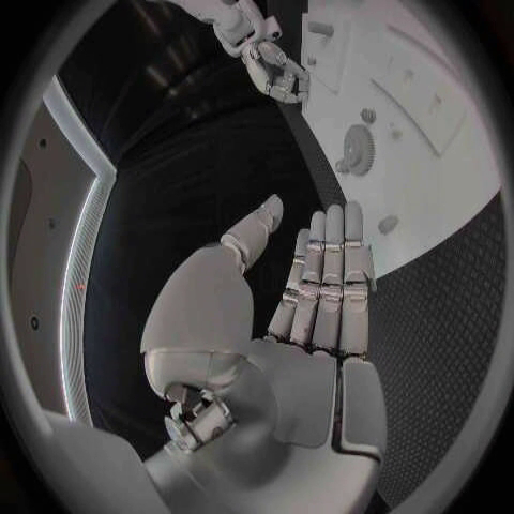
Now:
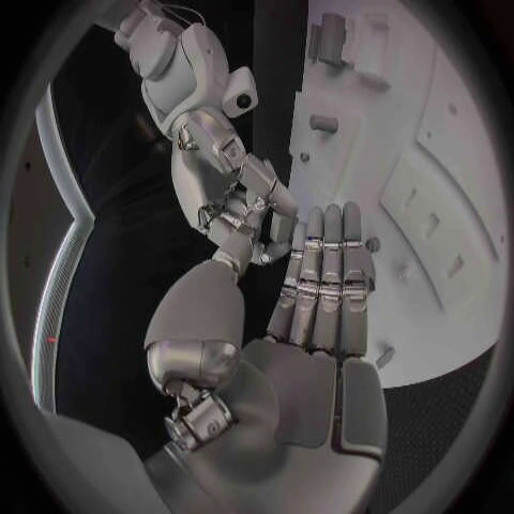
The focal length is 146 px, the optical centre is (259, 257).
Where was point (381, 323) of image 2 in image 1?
[388, 196]
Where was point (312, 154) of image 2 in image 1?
[317, 58]
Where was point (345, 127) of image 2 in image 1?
[339, 30]
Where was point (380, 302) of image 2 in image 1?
[384, 173]
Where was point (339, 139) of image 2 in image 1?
[336, 41]
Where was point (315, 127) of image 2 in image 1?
[311, 31]
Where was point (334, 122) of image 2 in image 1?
[329, 28]
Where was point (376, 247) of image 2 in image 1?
[373, 118]
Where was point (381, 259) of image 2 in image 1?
[380, 129]
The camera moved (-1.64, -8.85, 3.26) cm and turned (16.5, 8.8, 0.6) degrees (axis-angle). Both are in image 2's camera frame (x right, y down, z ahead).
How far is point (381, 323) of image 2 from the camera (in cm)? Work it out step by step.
Match in image 1: (388, 196)
Lens distortion: too large to triangulate
Depth: about 14.2 cm
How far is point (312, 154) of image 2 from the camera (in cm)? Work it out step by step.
Match in image 1: (317, 58)
Lens distortion: too large to triangulate
Depth: about 20.4 cm
